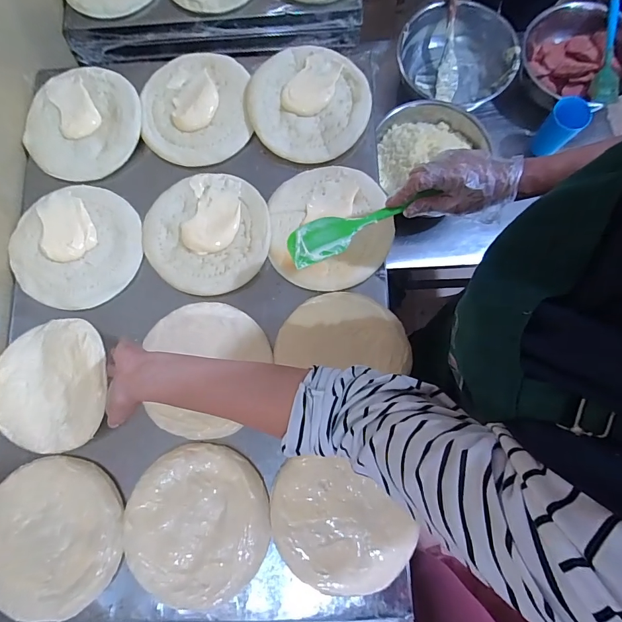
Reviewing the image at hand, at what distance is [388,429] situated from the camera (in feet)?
0.99

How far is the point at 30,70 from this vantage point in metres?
0.69

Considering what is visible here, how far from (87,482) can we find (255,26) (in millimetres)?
895

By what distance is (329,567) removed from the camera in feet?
1.61

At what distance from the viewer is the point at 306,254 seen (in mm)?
494

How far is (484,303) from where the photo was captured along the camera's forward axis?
30.5 cm

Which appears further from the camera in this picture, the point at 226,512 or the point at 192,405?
the point at 226,512

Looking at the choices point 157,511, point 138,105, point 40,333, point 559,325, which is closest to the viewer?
point 559,325

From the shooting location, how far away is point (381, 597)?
0.50 metres

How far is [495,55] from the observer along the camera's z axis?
0.94 meters

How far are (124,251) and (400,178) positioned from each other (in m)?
0.58

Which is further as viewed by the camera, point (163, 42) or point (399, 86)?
point (399, 86)

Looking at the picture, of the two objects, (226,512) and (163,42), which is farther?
(163,42)

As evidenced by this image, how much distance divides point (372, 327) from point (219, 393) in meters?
0.27

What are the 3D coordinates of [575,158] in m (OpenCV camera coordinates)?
(0.299, -0.171, 0.452)

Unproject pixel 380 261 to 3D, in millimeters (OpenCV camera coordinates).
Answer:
(109, -76, 607)

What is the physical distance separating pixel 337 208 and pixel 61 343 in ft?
1.52

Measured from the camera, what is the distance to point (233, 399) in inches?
15.13

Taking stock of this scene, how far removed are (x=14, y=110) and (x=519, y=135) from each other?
105.2cm

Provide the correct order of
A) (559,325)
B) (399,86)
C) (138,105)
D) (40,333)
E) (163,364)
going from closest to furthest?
(559,325), (163,364), (40,333), (138,105), (399,86)

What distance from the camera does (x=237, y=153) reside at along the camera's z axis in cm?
65.4

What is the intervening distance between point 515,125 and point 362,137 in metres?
0.52

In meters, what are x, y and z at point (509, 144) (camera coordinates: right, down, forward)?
(0.481, -0.400, 0.963)
